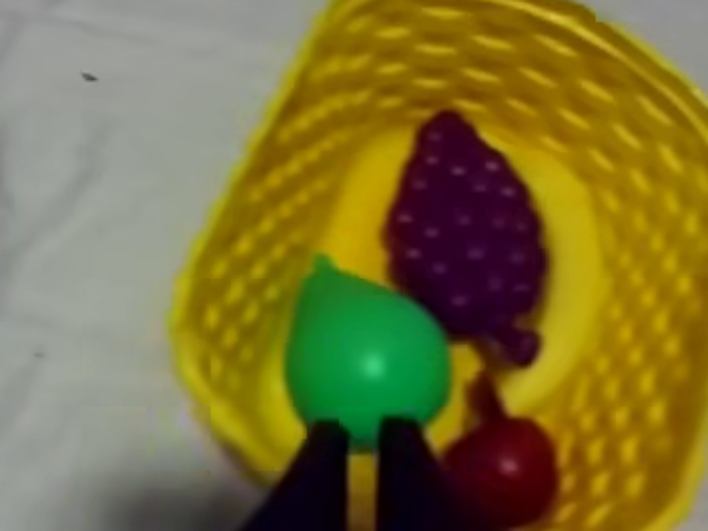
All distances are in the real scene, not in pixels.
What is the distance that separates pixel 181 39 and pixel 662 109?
0.243 m

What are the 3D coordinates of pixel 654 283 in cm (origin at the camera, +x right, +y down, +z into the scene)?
(12.8, 0.8, 31.5)

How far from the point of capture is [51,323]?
0.326 meters

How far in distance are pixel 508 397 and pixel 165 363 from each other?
0.480 feet

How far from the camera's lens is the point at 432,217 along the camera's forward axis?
317 millimetres

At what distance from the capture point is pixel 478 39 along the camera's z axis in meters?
0.322

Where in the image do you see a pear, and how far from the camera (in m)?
(366, 353), 0.282 m

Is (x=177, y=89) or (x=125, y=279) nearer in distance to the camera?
(x=125, y=279)

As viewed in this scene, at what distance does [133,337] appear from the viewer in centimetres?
32.8

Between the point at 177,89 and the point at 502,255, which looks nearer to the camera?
the point at 502,255

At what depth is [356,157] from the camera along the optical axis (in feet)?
1.180

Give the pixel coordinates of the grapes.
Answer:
[464, 235]

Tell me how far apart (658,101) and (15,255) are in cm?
29.3

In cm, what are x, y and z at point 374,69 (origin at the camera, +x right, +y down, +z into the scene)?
(0.8, -8.5, 33.1)

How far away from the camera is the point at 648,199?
333mm

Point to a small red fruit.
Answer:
(504, 469)

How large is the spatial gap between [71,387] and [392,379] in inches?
5.54

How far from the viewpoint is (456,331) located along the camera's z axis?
314mm

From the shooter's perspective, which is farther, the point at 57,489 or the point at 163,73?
the point at 163,73

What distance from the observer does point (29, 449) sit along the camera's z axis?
0.303m
